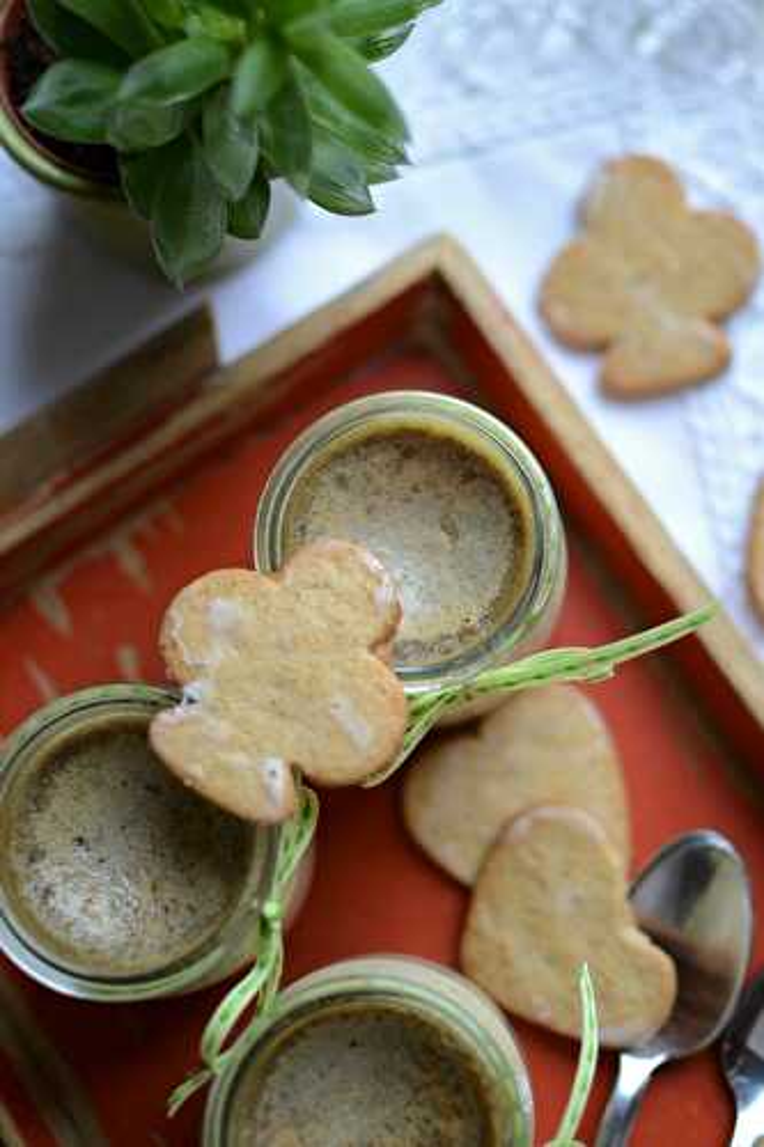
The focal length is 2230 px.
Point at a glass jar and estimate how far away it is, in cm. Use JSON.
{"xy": [503, 464], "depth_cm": 54.1}
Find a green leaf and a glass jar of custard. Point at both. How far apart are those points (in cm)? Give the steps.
Green leaf: at (189, 214), depth ≈ 51.3 cm
Glass jar of custard: at (430, 528), depth ≈ 54.6 cm
Offset across the image ≈ 9.1 cm
Depth offset = 54.6 - 51.3 = 3.3 cm
Total distance = √(offset across the image² + depth offset²) = √(9.1² + 3.3²) = 9.7 cm
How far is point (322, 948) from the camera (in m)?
0.588
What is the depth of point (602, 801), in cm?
59.2
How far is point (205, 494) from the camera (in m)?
0.609
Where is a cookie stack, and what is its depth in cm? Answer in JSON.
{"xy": [542, 865], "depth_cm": 58.1}
